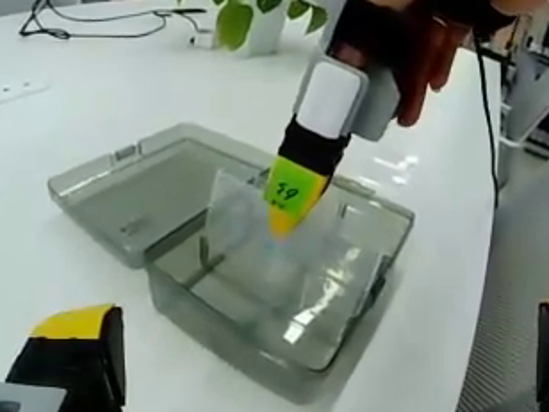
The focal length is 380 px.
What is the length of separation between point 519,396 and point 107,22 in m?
0.99

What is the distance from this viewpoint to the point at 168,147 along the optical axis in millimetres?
335

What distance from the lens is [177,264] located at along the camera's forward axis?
229 mm

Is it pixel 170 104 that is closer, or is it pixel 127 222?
pixel 127 222

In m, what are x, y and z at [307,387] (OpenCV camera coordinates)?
(0.015, 0.104, 0.196)

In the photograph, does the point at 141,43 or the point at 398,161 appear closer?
the point at 398,161

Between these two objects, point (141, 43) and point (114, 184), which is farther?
point (141, 43)

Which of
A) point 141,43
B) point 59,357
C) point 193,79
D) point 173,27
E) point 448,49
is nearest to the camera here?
point 59,357

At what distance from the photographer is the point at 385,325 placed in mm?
238

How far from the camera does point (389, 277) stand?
0.28 m

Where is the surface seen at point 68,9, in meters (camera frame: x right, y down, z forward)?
(-0.616, -0.521, 0.854)

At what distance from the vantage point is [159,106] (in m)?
0.45

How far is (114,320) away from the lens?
0.10m

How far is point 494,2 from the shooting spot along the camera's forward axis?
13.4 centimetres

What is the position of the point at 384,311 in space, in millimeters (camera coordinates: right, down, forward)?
(74, 75, 248)

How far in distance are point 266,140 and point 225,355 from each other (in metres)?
0.27

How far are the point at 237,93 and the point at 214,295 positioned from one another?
14.11 inches

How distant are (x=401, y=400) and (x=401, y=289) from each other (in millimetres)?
94

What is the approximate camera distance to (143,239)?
0.23 meters

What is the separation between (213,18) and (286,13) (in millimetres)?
312

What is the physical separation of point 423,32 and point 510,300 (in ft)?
0.73

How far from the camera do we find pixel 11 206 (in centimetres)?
25.8

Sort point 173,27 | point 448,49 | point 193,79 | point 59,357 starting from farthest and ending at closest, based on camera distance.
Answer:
point 173,27 > point 193,79 > point 448,49 > point 59,357
